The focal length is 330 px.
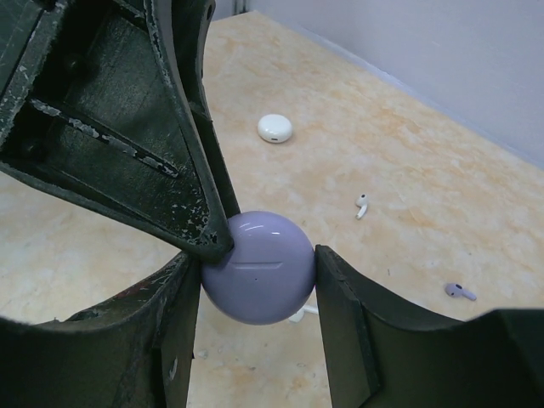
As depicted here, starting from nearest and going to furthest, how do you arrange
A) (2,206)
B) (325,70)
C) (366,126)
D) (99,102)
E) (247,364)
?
1. (99,102)
2. (247,364)
3. (2,206)
4. (366,126)
5. (325,70)

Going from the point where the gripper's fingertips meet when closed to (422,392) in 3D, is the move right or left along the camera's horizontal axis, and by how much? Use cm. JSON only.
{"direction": "right", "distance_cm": 3.0}

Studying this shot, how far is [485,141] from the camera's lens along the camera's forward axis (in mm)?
536

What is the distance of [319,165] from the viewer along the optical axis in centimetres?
45.1

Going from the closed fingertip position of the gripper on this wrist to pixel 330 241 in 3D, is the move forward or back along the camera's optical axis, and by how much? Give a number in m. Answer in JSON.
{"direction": "forward", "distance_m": 0.224}

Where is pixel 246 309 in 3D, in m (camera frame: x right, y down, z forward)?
(-0.010, 0.041, 0.133)

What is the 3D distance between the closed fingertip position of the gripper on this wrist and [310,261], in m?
0.025

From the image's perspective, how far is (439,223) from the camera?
0.411m

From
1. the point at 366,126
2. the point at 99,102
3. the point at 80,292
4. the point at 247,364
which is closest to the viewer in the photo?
the point at 99,102

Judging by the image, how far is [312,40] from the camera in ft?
2.266

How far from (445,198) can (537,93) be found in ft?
0.714

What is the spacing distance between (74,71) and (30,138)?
25mm

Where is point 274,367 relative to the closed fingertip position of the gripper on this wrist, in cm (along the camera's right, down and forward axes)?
(0.6, 11.7, 13.4)

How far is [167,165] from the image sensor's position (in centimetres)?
11.5

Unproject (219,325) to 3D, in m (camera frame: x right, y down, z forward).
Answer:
(-0.047, 0.108, 0.300)

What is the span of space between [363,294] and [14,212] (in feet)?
1.289

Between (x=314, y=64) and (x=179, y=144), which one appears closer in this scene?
(x=179, y=144)

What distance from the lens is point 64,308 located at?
0.960 feet

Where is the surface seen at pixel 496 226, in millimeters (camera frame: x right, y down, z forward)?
(286, 25, 419)

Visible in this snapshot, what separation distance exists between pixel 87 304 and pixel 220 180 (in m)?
0.218

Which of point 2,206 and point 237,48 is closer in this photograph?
point 2,206

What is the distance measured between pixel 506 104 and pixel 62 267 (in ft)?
2.078

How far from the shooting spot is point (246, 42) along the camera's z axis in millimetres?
648

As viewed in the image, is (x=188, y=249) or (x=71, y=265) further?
(x=71, y=265)

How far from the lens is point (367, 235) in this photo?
0.385 m

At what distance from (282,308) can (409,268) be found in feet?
0.897

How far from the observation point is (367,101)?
1.858ft
